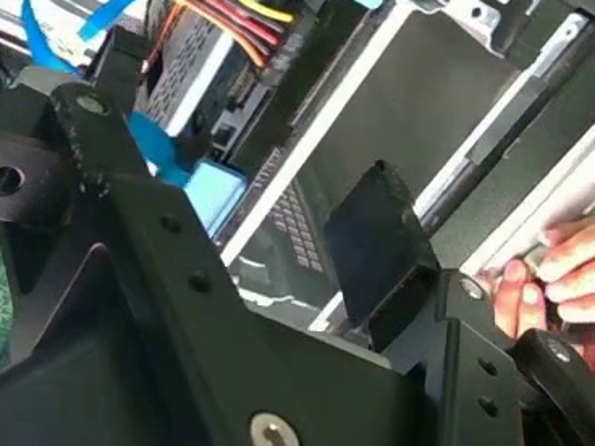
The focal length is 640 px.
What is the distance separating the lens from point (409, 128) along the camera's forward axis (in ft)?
0.858

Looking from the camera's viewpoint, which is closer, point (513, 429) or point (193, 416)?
point (193, 416)

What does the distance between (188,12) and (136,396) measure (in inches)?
7.97

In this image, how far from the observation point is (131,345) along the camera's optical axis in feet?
0.251

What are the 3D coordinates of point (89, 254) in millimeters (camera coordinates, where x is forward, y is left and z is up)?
(90, 30, -5)

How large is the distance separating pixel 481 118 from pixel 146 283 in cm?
14.9

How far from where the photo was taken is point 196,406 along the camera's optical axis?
67mm

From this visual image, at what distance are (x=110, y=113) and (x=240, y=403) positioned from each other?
0.060m

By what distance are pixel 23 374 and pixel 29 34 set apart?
0.402 feet

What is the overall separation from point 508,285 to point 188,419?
1.467ft

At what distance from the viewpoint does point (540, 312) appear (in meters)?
0.474

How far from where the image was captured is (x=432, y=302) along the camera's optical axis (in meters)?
0.121

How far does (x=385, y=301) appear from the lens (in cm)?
13.1

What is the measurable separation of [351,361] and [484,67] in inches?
6.42

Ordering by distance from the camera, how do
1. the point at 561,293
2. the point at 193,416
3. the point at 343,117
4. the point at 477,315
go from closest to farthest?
the point at 193,416 < the point at 477,315 < the point at 343,117 < the point at 561,293

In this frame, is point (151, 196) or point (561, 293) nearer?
point (151, 196)

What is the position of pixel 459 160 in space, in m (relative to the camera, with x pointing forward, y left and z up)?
(0.206, -0.050, 0.020)

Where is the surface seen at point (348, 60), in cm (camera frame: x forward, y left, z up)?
(19.4, -1.5, 4.9)

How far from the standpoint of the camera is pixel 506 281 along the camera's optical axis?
48.6 cm

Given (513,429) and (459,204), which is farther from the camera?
(459,204)

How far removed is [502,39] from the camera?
0.618 ft

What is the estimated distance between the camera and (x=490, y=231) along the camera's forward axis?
21.7 cm

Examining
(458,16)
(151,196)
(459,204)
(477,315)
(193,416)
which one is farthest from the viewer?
(459,204)
